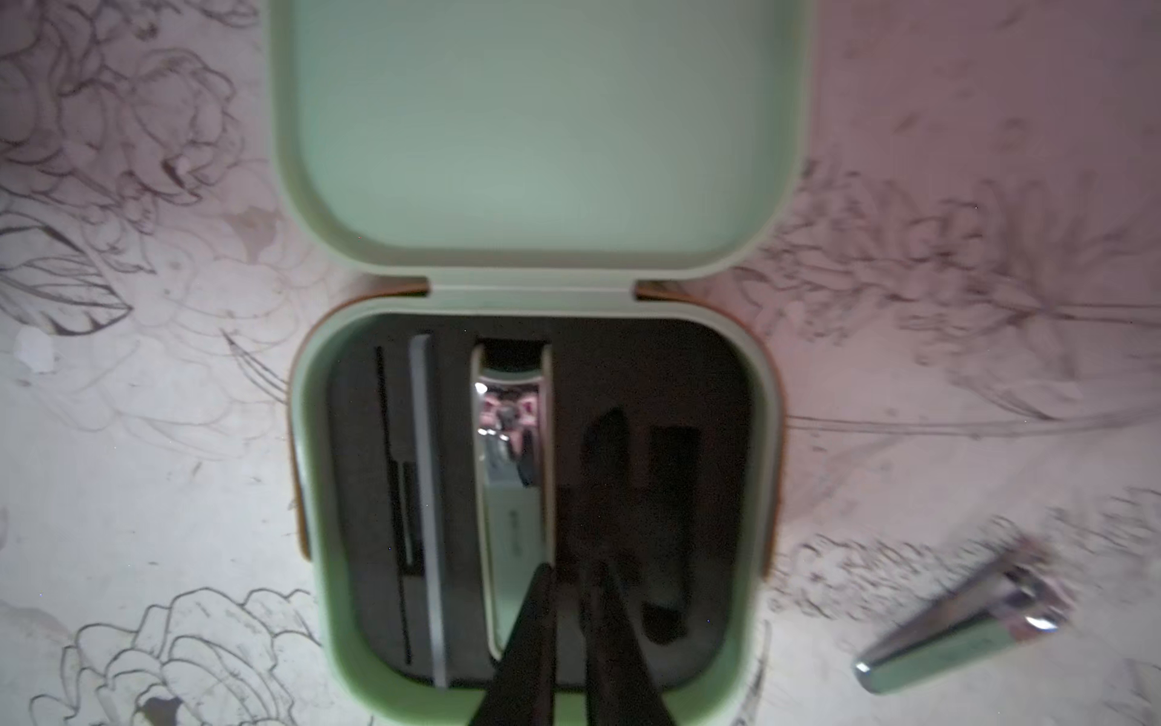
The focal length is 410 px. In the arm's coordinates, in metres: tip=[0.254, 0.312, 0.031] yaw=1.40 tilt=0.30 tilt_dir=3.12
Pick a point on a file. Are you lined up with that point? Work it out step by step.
File: at (430, 503)
Spot straight below the gripper: (575, 564)
Gap right in the picture ≈ -0.034 m
Gap up in the picture ≈ 0.017 m
Picture right, in the arm's axes = (cos(yaw), sin(yaw)) = (cos(1.40), sin(1.40)) = (0.170, 0.985)
Picture up, in the arm's axes = (-sin(yaw), cos(yaw)) = (-0.985, 0.170)
Move = gap right × picture right + gap up × picture up = -0.034 × (0.170, 0.985) + 0.017 × (-0.985, 0.170) = (-0.023, -0.031) m
Target = tip + move = (0.254, 0.312) + (-0.023, -0.031) = (0.231, 0.281) m
Length of the move = √((-0.023)² + (-0.031)²) = 0.039 m
Lined up (within 0.02 m)? 0.039 ≥ 0.02, so no
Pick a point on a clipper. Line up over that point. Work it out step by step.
Clipper: at (514, 503)
Spot straight below the gripper: (575, 564)
Gap right in the picture ≈ -0.014 m
Gap up in the picture ≈ 0.018 m
Picture right, in the arm's axes = (cos(yaw), sin(yaw)) = (cos(1.40), sin(1.40)) = (0.170, 0.985)
Picture up, in the arm's axes = (-sin(yaw), cos(yaw)) = (-0.985, 0.170)
Move = gap right × picture right + gap up × picture up = -0.014 × (0.170, 0.985) + 0.018 × (-0.985, 0.170) = (-0.020, -0.011) m
Target = tip + move = (0.254, 0.312) + (-0.020, -0.011) = (0.234, 0.301) m
Length of the move = √((-0.020)² + (-0.011)²) = 0.023 m
Lined up to begin with (within 0.02 m)? 0.023 ≥ 0.02, so no
